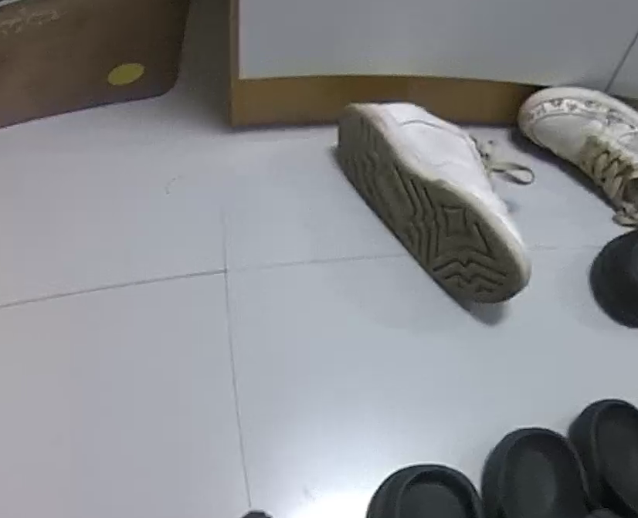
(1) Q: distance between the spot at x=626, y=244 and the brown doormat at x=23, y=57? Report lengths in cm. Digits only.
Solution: 94.2
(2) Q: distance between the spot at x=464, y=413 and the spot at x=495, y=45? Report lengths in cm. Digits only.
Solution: 42.8
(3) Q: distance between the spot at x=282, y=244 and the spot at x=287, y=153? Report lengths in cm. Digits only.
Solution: 14.1
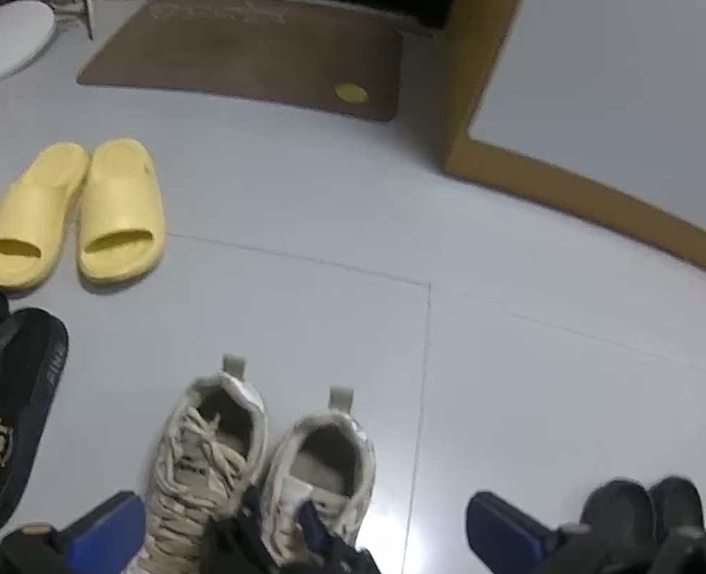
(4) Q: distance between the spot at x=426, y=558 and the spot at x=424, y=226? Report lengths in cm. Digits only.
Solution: 43.8
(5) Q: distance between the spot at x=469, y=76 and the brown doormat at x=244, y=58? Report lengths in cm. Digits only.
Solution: 42.1
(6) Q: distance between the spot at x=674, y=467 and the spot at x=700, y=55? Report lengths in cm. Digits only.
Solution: 54.9
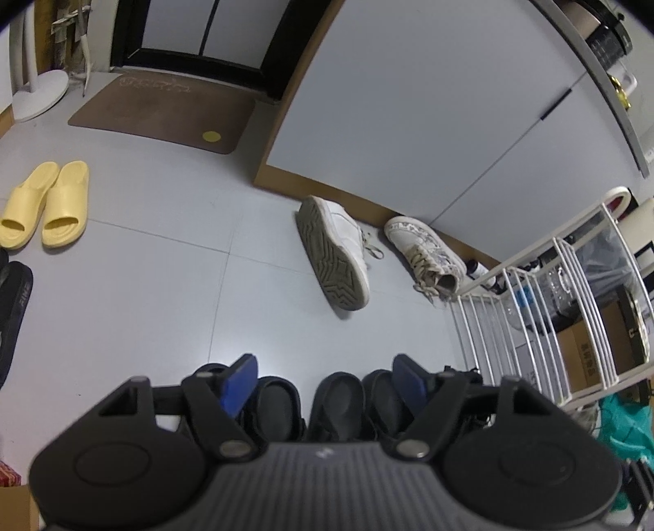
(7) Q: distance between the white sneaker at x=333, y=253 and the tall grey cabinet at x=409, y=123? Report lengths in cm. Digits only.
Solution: 32.1
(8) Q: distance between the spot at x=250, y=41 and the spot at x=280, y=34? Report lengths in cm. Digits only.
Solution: 11.0
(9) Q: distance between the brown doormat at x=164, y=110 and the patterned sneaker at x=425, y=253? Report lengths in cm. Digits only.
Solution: 88.6
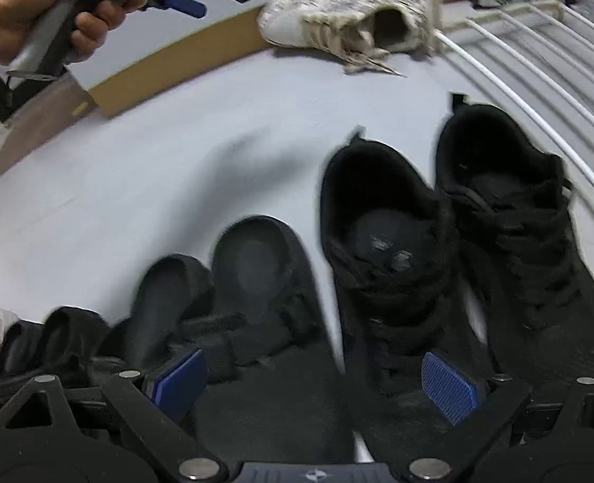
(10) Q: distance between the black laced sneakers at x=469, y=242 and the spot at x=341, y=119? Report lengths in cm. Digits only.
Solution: 28.6
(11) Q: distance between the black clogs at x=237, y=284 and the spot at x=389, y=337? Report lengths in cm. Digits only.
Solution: 16.1
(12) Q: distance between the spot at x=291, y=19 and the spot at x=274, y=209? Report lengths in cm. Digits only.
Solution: 33.3
